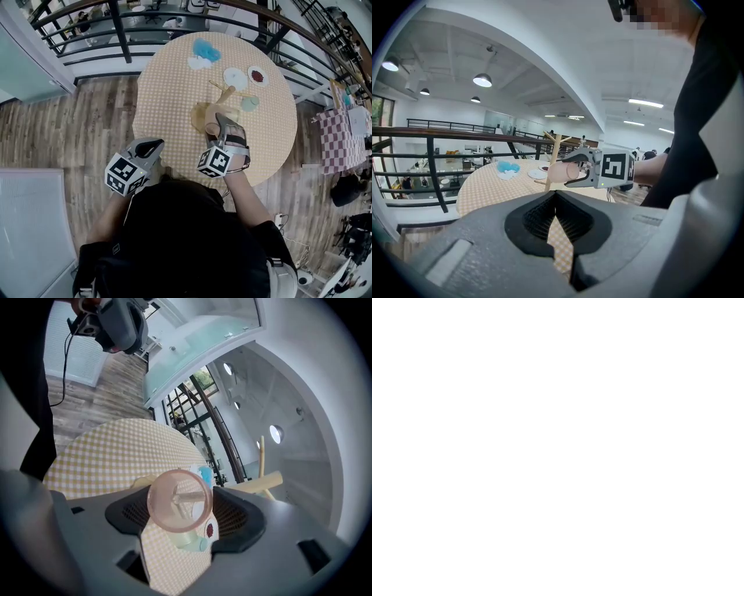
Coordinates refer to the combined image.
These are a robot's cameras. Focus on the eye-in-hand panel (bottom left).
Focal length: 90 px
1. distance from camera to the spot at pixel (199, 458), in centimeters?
About 66.6 centimeters
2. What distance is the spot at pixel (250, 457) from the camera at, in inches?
About 194.8 inches
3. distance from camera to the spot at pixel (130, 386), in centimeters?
About 138.5 centimeters
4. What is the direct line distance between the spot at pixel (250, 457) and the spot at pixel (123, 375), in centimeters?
About 707.0 centimeters
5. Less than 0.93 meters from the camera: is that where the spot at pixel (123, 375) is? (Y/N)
N
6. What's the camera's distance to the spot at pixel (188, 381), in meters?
About 4.733 meters
